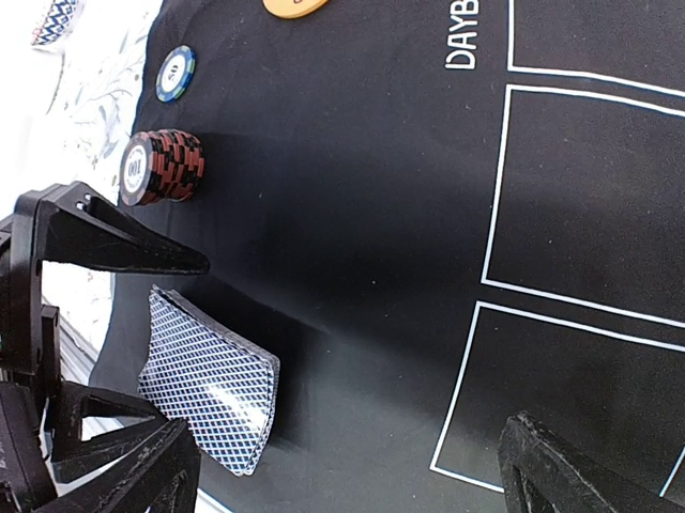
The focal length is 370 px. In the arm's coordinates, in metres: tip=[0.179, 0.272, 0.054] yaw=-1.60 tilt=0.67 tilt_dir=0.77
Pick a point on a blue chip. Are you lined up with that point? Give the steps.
Blue chip: pixel (174, 77)
Where the gripper would land if it went straight down: (405, 390)
Gap right in the picture ≈ -0.145 m
Gap up in the picture ≈ 0.171 m
Picture right, in the arm's axes = (cos(yaw), sin(yaw)) = (cos(-1.60), sin(-1.60)) = (-0.029, -1.000)
Picture up, in the arm's axes = (-sin(yaw), cos(yaw)) = (1.000, -0.029)
Move = gap right * picture right + gap up * picture up = -0.145 * (-0.029, -1.000) + 0.171 * (1.000, -0.029) = (0.175, 0.140) m
New position = tip + move = (0.179, 0.272) + (0.175, 0.140) = (0.354, 0.412) m
Distance to move = sqrt(0.175^2 + 0.140^2) = 0.224 m
Lined up (within 0.02 m)? 0.224 >= 0.02, so no
